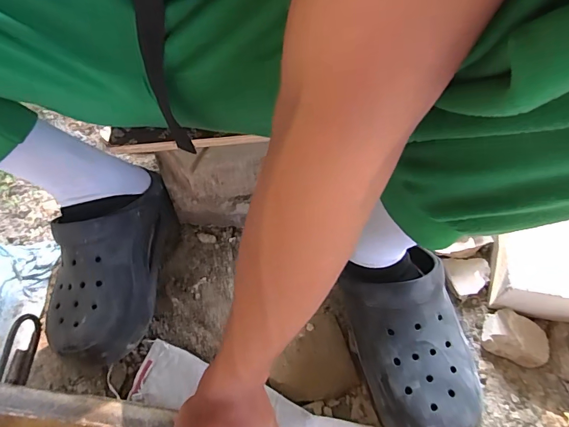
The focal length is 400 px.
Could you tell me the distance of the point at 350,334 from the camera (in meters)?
0.480

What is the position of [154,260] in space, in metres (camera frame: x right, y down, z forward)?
(-0.169, 0.061, 0.521)

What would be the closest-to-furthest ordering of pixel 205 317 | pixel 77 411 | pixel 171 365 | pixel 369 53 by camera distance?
pixel 369 53
pixel 77 411
pixel 171 365
pixel 205 317

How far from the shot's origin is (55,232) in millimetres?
463

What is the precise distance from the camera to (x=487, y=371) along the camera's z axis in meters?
0.458

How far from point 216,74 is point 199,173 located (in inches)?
7.49

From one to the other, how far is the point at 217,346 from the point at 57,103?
32.6cm

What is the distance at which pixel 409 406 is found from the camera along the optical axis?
369mm

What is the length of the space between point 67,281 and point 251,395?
26.8cm

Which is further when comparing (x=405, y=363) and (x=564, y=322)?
(x=564, y=322)

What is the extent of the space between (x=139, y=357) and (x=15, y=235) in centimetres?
26.8

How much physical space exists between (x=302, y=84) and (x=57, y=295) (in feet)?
1.388

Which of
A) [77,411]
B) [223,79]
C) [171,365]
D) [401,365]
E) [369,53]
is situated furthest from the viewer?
[171,365]

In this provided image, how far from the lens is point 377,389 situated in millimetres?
400

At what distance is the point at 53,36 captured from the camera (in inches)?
12.92

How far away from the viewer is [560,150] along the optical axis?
18.8 cm

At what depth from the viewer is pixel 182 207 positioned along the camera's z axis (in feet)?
1.773

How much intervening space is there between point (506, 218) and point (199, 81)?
244 mm

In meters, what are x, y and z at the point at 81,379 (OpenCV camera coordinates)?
(-0.241, 0.197, 0.476)

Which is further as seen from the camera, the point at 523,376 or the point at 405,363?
the point at 523,376

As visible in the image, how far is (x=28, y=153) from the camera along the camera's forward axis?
17.07 inches

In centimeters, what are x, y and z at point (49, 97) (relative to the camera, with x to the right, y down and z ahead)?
(-23.5, -11.5, 40.0)

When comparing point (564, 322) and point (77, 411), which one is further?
point (564, 322)
